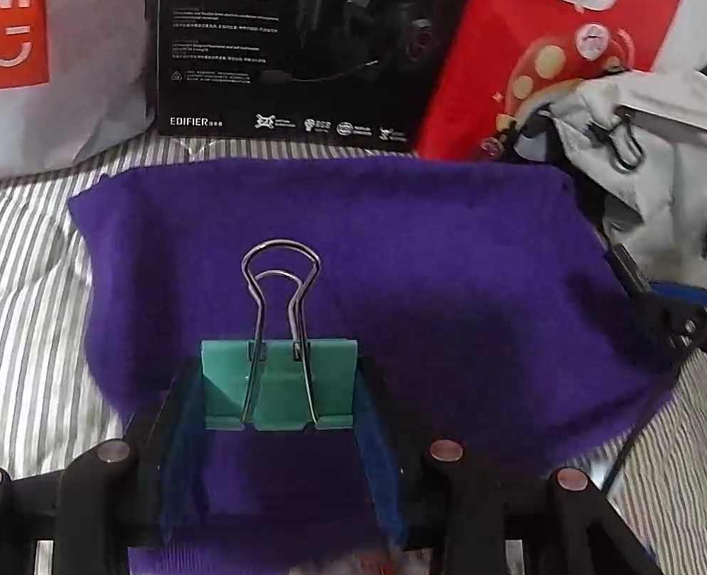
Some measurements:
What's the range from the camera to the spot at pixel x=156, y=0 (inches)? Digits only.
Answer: 8.3
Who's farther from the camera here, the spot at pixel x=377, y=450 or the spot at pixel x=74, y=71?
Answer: spot at pixel x=74, y=71
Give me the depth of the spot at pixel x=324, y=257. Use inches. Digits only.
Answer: 10.2
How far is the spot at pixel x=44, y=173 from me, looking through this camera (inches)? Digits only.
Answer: 9.5
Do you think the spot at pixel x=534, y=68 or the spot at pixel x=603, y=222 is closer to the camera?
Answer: spot at pixel x=534, y=68
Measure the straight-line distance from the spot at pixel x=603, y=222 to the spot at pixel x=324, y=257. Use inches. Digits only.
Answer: 11.0
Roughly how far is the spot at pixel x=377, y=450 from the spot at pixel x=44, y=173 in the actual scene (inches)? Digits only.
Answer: 11.5
